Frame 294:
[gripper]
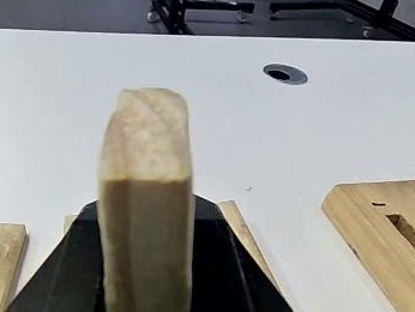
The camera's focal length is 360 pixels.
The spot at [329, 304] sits 23.7 cm from the camera.
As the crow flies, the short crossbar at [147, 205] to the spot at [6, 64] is 42.9 cm.
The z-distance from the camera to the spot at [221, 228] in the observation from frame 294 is 7.6 cm.
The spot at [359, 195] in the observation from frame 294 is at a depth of 28.7 cm.
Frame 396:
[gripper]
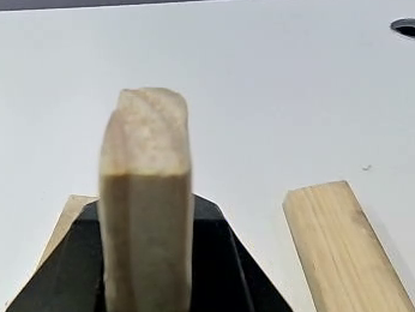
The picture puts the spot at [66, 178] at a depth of 23.5 cm.
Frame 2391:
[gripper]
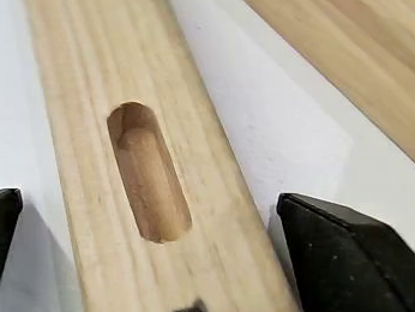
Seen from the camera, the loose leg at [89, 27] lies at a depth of 9.9 cm.
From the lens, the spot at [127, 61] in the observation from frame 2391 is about 9.5 cm away.
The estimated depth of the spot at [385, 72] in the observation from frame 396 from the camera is 34.7 cm.
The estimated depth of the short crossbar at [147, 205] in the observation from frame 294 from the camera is 5.2 cm.
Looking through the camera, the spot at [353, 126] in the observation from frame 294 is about 43.4 cm away.
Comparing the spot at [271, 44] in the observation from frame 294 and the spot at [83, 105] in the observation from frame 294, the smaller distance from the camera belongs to the spot at [83, 105] in the observation from frame 294.
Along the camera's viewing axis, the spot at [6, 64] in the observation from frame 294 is 40.0 cm out.
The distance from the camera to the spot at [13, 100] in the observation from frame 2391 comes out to 10.8 cm.
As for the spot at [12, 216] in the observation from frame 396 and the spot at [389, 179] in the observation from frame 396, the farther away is the spot at [389, 179] in the observation from frame 396.
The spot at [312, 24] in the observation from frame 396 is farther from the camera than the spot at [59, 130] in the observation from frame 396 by 14.3 cm.
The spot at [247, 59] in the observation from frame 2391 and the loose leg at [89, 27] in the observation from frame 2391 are 5.6 cm apart.
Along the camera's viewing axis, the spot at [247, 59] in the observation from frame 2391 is 13.1 cm out.
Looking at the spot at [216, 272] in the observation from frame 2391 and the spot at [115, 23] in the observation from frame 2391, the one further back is the spot at [115, 23] in the observation from frame 2391.
